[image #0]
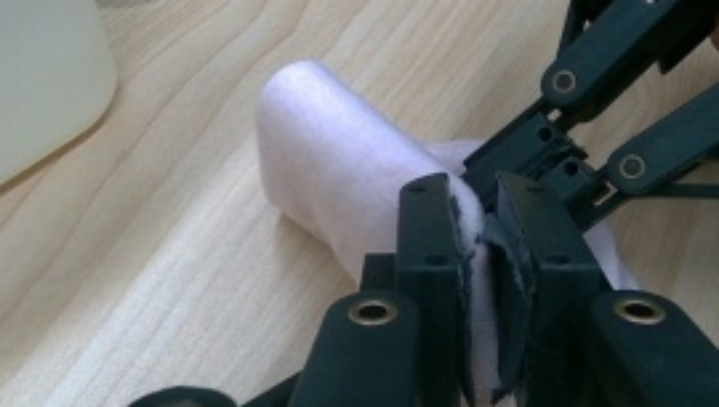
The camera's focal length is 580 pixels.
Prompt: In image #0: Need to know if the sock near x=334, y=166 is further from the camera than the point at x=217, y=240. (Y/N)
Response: N

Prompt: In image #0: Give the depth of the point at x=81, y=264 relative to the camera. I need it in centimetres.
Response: 15.3

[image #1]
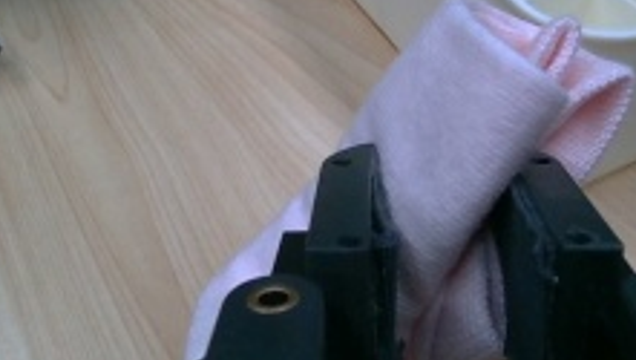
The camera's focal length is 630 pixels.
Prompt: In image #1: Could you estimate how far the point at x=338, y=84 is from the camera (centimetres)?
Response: 26.9

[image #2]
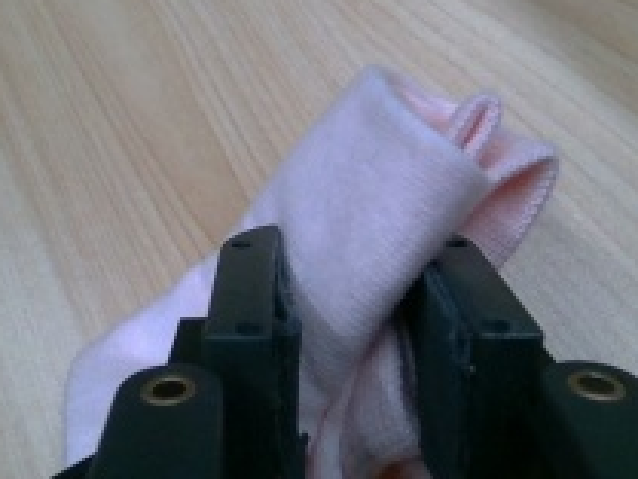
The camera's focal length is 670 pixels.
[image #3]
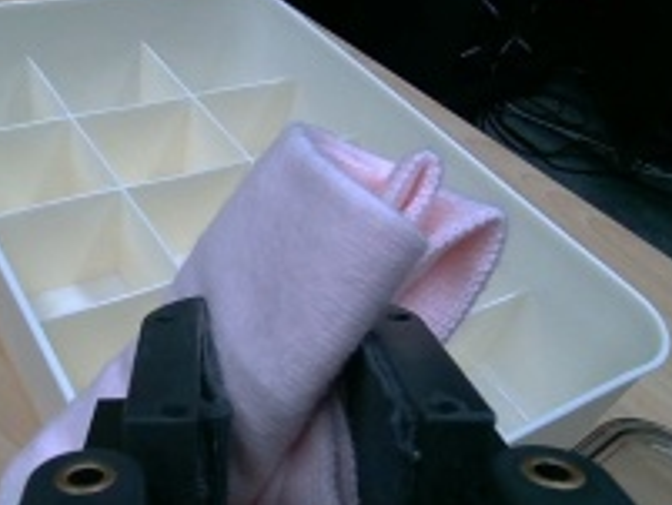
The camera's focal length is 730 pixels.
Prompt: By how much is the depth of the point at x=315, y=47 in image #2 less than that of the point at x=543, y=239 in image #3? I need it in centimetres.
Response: 12.8

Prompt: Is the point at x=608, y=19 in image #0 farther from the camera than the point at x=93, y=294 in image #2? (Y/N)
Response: N

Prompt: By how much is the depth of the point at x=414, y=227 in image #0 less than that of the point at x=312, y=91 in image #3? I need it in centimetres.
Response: 30.5

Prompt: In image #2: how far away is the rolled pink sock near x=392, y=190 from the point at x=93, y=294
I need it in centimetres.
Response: 8.3

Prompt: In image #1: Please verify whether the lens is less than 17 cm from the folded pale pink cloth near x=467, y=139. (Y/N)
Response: Y

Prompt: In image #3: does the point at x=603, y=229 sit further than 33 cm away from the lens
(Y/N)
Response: Y

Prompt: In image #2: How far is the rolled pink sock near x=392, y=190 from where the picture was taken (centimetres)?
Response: 9.0

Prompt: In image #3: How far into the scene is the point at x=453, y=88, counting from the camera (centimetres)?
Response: 179.9

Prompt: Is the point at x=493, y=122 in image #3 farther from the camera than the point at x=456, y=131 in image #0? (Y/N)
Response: Y

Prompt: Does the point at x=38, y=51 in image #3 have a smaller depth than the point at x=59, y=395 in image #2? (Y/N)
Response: N

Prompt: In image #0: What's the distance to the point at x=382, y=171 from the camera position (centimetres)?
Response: 9.9

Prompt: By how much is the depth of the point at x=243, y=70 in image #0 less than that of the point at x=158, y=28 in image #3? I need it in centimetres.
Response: 18.8

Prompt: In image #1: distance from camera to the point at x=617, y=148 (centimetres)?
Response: 20.8

